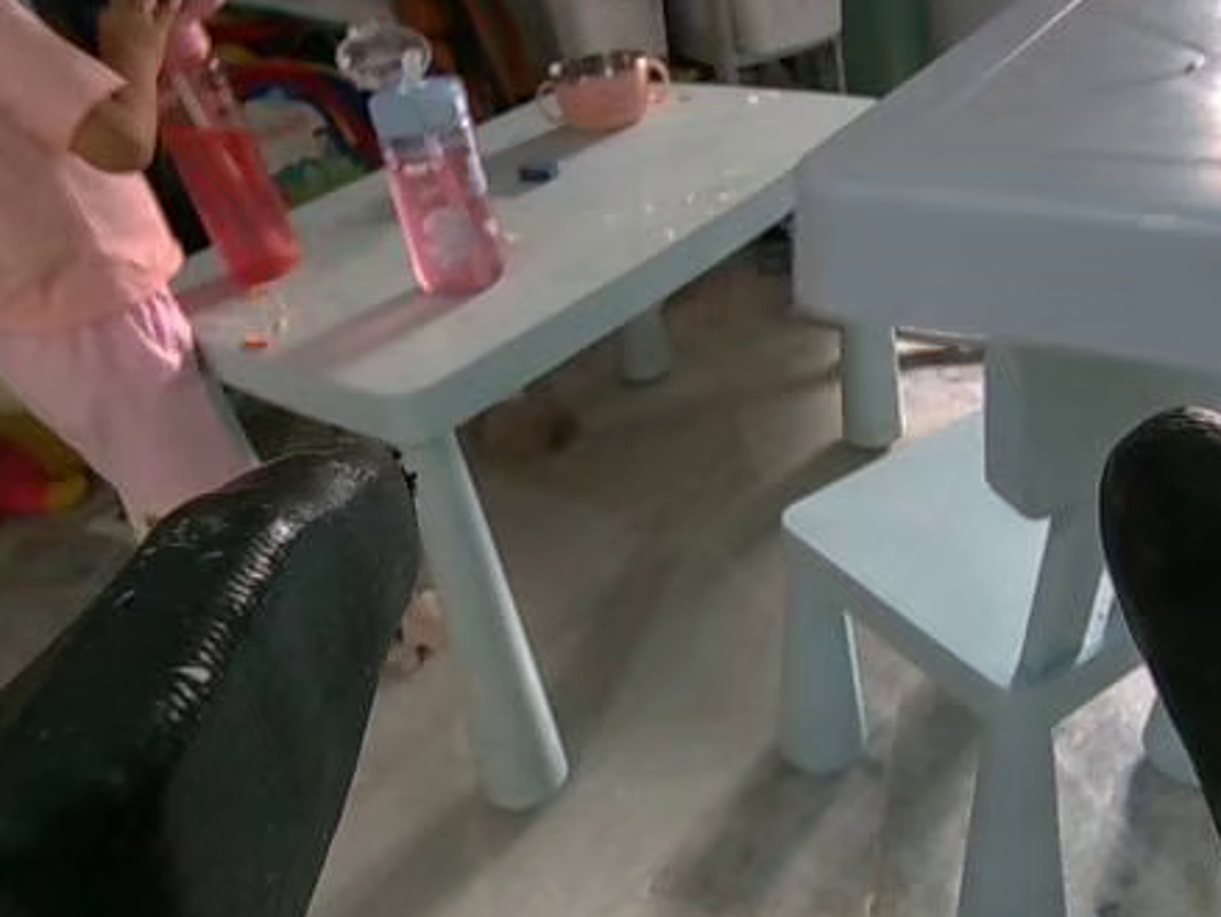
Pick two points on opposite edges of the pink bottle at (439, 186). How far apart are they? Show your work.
Actual span ≈ 24.6 cm
Edge pixels: (383, 24), (476, 290)
Span in pixels = √((476 - 383)² + (290 - 24)²) = 282 px
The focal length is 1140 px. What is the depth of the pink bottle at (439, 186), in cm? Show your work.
Distance = focal length × actual span / span in pixels = 1140 × 24.6 / 282 = 99.4 cm
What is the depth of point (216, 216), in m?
1.08
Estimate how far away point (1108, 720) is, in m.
1.07
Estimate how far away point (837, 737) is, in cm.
104.9
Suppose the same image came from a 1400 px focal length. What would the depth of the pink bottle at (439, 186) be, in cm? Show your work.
Distance = focal length × actual span / span in pixels = 1400 × 24.6 / 282 = 122.1 cm
